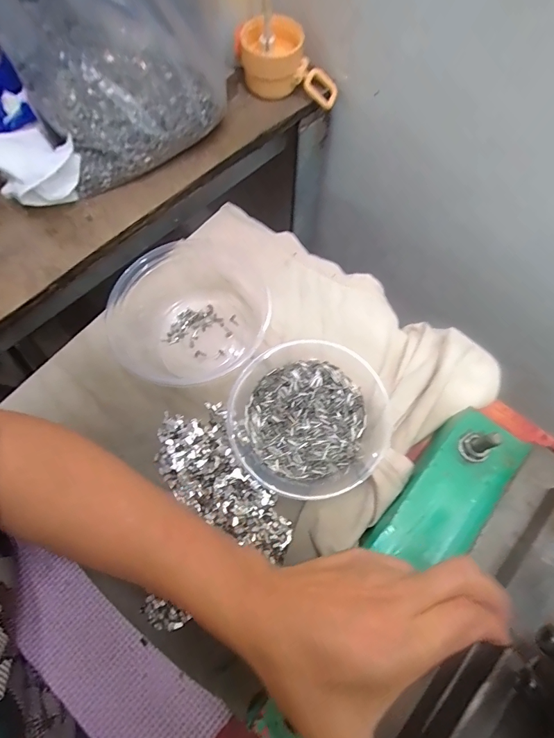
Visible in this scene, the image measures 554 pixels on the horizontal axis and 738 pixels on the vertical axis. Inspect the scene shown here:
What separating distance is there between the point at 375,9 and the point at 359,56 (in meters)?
0.038

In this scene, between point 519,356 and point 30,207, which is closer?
point 30,207

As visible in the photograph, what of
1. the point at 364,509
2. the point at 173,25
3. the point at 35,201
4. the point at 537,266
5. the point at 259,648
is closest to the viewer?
the point at 259,648

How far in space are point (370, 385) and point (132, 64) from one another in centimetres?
37.0

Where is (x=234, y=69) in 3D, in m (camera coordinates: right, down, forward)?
(-0.045, -0.320, 0.420)

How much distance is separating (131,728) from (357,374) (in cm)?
31.0

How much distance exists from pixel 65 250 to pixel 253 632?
1.196 ft

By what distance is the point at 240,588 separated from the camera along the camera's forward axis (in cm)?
20.9

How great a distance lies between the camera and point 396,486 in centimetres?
29.2

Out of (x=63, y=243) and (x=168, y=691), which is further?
(x=63, y=243)

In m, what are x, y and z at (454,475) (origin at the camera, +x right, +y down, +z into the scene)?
(0.126, 0.076, 0.279)

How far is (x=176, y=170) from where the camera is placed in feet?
1.371

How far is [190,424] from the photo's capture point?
0.336m

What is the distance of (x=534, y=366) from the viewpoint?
0.522 m

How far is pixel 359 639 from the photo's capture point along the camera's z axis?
184mm

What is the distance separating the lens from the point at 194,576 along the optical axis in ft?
0.690

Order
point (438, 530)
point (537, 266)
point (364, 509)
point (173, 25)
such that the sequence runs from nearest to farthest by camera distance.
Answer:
point (438, 530) < point (364, 509) < point (173, 25) < point (537, 266)

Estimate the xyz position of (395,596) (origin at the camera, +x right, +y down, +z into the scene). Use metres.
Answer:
(0.060, 0.114, 0.198)

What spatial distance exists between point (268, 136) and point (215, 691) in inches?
20.03

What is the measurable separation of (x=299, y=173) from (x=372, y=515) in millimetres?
446

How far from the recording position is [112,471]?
0.806 ft

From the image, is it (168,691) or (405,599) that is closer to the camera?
(405,599)

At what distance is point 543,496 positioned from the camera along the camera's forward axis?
10.32 inches
